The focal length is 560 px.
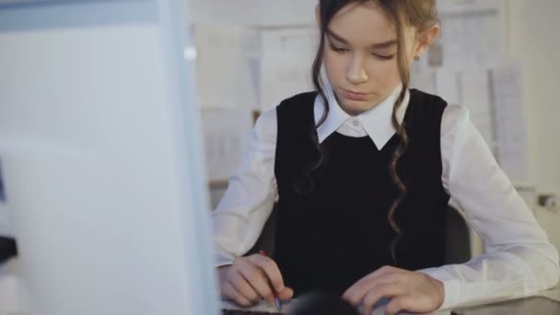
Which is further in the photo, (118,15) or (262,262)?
(262,262)

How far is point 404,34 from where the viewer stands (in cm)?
60

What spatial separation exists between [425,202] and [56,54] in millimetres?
432

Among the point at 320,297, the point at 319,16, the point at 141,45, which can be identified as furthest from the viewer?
the point at 319,16

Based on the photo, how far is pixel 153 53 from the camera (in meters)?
0.37

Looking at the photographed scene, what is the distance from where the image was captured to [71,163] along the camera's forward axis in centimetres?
42

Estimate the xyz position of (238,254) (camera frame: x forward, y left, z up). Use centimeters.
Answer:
(69, 5, -12)

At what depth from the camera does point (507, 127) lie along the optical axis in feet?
2.16

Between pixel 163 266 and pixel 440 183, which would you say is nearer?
pixel 163 266

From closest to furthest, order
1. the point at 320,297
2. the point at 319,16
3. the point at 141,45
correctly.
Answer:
the point at 141,45
the point at 320,297
the point at 319,16

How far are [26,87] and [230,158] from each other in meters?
0.30

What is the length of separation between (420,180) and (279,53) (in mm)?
222

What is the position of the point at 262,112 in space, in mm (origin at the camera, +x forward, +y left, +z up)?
(686, 21, 54)

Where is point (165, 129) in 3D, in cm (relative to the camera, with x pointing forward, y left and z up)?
(38, 8, 2)

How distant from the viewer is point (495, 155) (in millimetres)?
652

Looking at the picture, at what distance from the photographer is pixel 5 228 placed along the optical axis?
0.47 metres

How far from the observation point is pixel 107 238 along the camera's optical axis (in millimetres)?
425

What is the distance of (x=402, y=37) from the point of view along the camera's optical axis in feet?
1.96

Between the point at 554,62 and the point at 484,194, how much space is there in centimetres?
17

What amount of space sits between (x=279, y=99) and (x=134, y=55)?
1.06 ft

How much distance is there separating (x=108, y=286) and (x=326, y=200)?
0.30m

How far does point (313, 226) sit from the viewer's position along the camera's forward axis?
2.23ft
